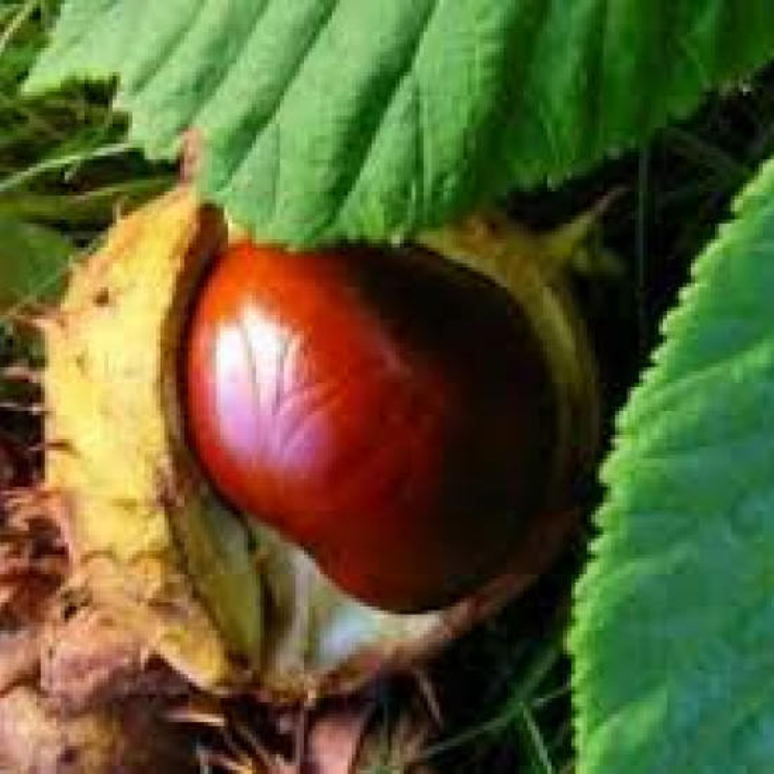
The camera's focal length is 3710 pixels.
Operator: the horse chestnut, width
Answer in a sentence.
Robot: To fit around the horse chestnut, the fingers should spread 34 millimeters.
